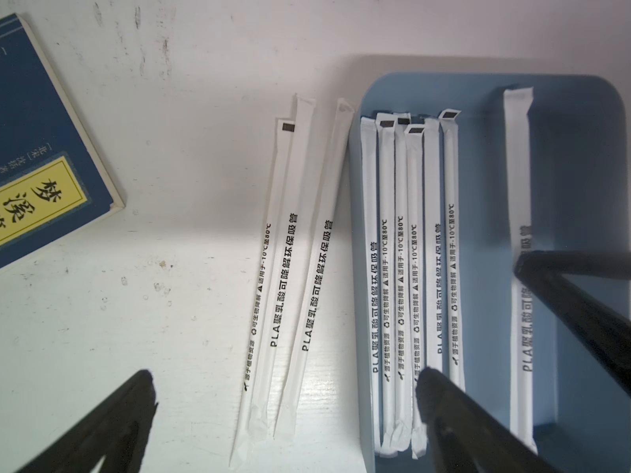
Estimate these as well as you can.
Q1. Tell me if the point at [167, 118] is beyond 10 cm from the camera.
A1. yes

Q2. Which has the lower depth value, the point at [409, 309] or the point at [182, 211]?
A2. the point at [182, 211]

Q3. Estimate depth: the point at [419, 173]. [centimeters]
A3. 20.6 cm

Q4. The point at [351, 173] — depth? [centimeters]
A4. 19.7 cm

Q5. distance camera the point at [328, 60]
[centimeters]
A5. 19.5 cm

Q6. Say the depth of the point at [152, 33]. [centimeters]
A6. 17.1 cm

